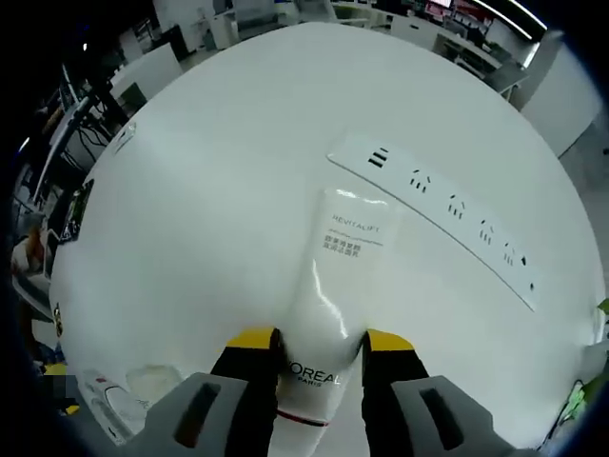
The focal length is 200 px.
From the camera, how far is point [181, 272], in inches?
About 5.3 inches.
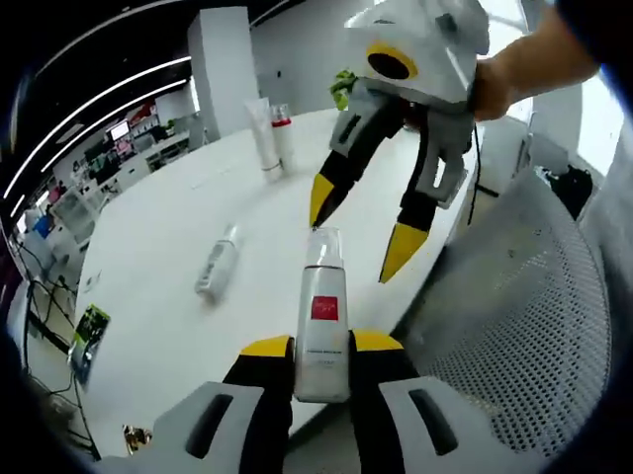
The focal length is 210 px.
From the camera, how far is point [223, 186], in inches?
About 18.5 inches.
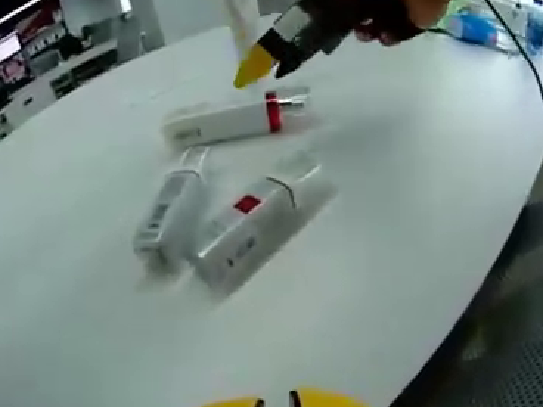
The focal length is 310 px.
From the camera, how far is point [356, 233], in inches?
About 8.4 inches.
